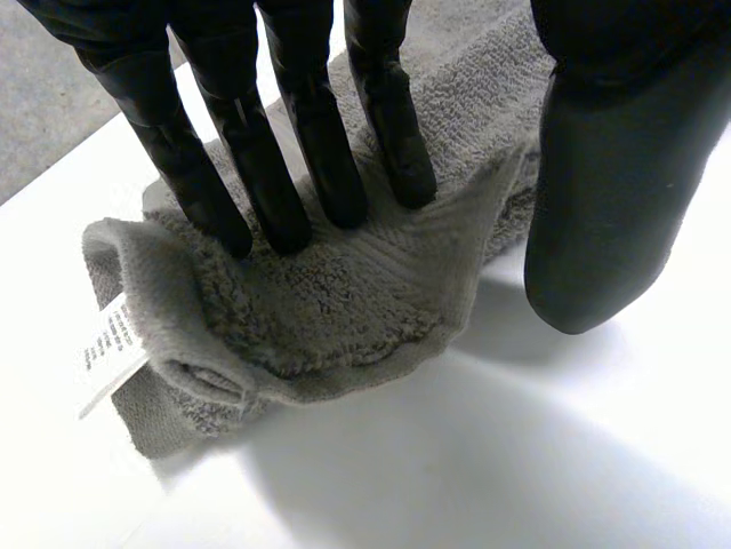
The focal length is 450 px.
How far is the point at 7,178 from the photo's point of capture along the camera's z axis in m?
0.51

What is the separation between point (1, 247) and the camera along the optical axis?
0.43 meters

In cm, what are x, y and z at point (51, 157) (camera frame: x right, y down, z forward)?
(-37.6, -14.4, 53.0)

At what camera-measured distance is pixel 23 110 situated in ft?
1.65

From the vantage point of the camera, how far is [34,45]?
493 mm

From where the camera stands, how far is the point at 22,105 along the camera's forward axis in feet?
1.64

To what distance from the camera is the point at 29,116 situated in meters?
0.51

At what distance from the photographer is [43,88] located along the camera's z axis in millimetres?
509

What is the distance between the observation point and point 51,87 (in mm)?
513

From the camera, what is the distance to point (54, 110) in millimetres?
520
